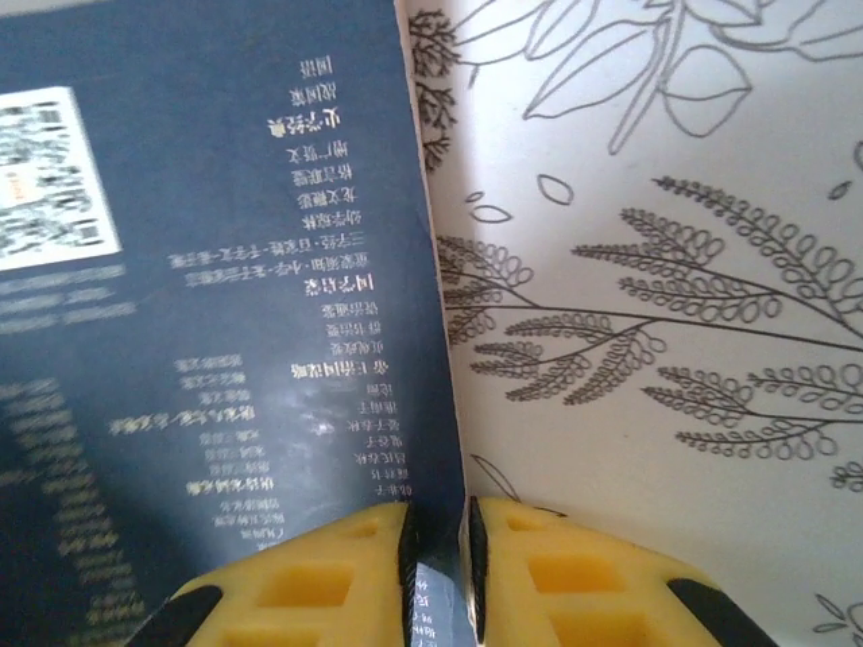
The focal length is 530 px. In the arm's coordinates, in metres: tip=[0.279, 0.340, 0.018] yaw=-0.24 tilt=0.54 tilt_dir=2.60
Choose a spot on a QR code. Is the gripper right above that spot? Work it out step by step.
QR code: pixel (54, 182)
Going straight down, the gripper lands at: (445, 519)
Offset right in the image ≈ -0.055 m
Offset up in the image ≈ 0.060 m
Image right, in the arm's axes = (cos(yaw), sin(yaw)) = (cos(-0.24), sin(-0.24)) = (0.971, -0.238)
Image up, in the arm's axes = (-sin(yaw), cos(yaw)) = (0.238, 0.971)
Move = offset right · image right + offset up · image up = -0.055 · (0.971, -0.238) + 0.060 · (0.238, 0.971) = (-0.039, 0.071) m
New position = tip + move = (0.279, 0.340) + (-0.039, 0.071) = (0.240, 0.411) m
Length of the move = √((-0.039)² + 0.071²) = 0.081 m
Lined up (within 0.02 m)? 0.081 ≥ 0.02, so no
